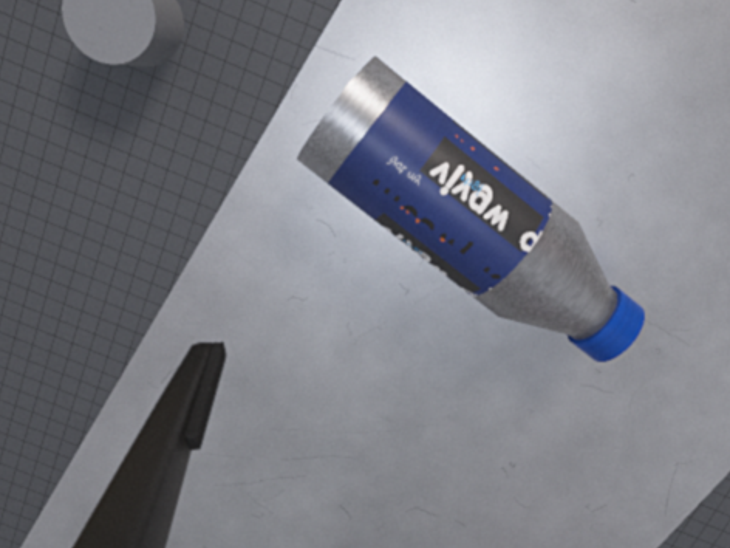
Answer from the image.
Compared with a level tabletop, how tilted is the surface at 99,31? around 0 deg
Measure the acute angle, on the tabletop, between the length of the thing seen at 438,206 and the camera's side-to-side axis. around 38 deg
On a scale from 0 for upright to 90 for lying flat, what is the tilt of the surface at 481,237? around 88 deg
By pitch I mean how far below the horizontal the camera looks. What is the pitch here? around 72 deg
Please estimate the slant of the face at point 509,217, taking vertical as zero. around 64 deg
